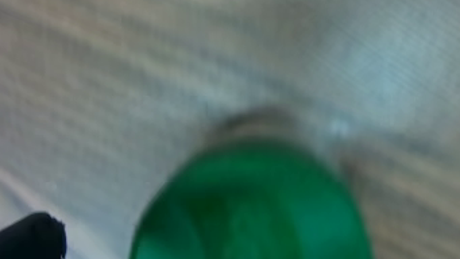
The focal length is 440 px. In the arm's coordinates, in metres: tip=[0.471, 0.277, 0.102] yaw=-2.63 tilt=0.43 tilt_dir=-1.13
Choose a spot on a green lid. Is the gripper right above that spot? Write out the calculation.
Green lid: pixel (250, 254)
Going straight down, the gripper lands at: (287, 212)
Offset right in the image ≈ -0.009 m
Offset up in the image ≈ -0.010 m
Image right, in the arm's axes = (cos(yaw), sin(yaw)) = (cos(-2.63), sin(-2.63)) = (-0.872, -0.490)
Image up, in the arm's axes = (-sin(yaw), cos(yaw)) = (0.490, -0.872)
Move = offset right × image right + offset up × image up = -0.009 × (-0.872, -0.490) + (-0.010) × (0.490, -0.872) = (0.003, 0.013) m
Target = tip + move = (0.471, 0.277) + (0.003, 0.013) = (0.474, 0.290) m
Distance to move = √(0.003² + 0.013²) = 0.013 m
Lined up (within 0.02 m)? 0.013 < 0.02, so yes
